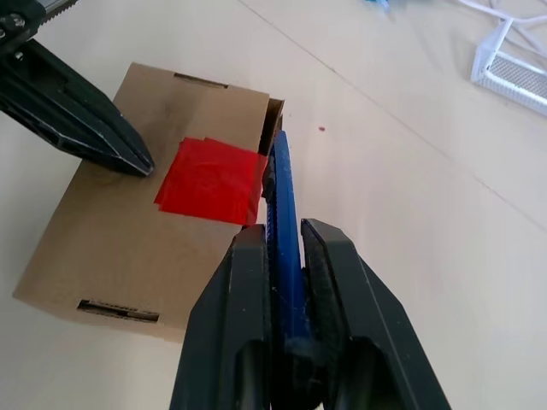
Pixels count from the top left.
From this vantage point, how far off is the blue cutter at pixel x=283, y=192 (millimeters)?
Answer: 101
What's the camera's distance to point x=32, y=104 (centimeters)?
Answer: 14.2
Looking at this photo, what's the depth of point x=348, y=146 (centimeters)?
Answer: 29.4
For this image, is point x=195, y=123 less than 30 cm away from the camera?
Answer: Yes.
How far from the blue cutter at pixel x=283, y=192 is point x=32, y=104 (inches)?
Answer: 4.7
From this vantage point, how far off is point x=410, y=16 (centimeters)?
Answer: 39.9
